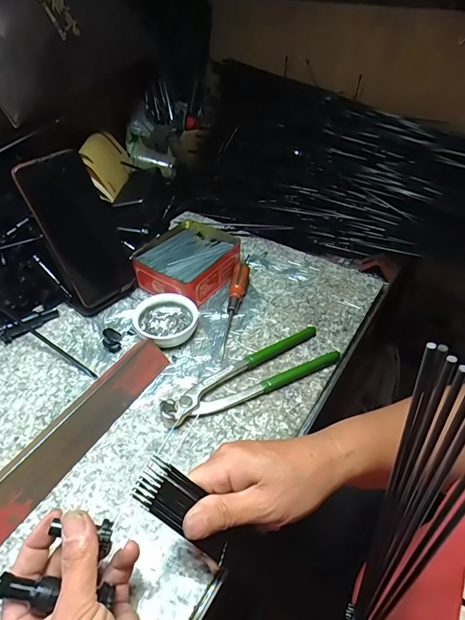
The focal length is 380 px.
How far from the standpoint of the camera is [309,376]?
0.408m

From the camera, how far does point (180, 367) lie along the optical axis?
1.361ft

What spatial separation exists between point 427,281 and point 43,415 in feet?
3.431

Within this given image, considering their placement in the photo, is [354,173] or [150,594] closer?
[150,594]

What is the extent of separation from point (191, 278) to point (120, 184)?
0.830 ft

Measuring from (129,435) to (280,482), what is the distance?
16.5cm

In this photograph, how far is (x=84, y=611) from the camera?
0.199 m

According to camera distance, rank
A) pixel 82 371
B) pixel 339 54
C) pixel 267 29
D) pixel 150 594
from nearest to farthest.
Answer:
pixel 150 594 < pixel 82 371 < pixel 339 54 < pixel 267 29

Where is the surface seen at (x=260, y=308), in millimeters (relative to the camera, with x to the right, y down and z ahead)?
(36, -2, 489)

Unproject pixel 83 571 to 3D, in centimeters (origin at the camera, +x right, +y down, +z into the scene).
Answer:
(-8.4, 14.8, 21.4)

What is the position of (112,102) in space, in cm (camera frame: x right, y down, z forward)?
(-21.7, -37.4, 68.3)

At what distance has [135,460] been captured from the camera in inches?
13.30

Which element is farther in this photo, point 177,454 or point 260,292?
point 260,292

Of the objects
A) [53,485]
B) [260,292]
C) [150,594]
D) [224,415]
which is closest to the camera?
[150,594]

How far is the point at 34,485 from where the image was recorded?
0.311 metres

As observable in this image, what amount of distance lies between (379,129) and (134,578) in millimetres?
700

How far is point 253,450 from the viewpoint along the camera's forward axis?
26.7 centimetres

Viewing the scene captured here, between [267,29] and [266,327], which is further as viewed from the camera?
[267,29]

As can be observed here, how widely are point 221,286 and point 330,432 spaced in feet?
0.888

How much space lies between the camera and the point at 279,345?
16.96 inches

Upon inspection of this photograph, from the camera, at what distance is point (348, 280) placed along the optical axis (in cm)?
53.8

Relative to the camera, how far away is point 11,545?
288mm

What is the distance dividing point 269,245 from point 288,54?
0.436 metres
